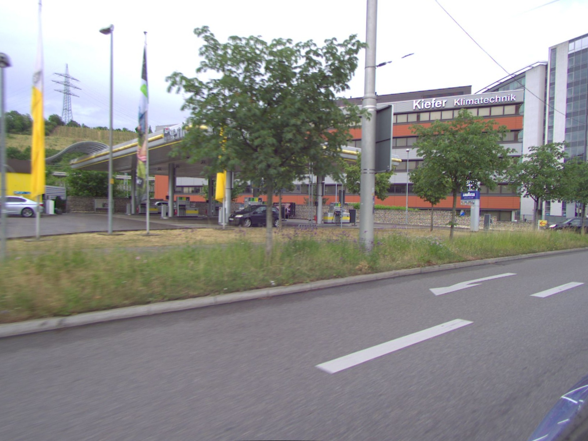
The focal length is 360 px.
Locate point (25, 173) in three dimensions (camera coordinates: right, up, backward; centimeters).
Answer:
(-2104, 356, -2783)

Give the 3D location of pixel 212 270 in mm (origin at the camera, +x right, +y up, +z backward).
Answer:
(-1739, -1031, -7764)

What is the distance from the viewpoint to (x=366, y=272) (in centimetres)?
932

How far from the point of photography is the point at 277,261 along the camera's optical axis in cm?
891

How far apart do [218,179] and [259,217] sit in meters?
6.66

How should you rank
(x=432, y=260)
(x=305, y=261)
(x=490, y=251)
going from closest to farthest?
(x=305, y=261)
(x=432, y=260)
(x=490, y=251)

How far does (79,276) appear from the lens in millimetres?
6104

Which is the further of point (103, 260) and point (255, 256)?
point (255, 256)

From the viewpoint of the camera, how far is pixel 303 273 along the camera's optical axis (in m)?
8.34

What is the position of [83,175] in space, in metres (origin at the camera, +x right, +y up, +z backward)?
(-24.31, 5.00, -41.13)

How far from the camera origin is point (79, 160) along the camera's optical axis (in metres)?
34.8

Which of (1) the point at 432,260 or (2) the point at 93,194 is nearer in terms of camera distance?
(1) the point at 432,260

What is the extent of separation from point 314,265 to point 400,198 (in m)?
57.8

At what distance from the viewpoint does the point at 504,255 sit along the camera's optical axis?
1441 cm

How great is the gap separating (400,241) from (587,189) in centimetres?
2207

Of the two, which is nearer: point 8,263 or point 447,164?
point 8,263

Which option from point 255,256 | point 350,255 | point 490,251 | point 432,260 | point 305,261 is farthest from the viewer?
point 490,251

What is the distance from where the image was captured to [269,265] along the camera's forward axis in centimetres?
853

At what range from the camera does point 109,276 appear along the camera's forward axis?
20.2 ft

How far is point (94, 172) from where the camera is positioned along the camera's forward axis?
40165 millimetres

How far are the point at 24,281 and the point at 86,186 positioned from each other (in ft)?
135

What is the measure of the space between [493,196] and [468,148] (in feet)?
168

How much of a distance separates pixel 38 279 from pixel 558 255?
18.9 meters
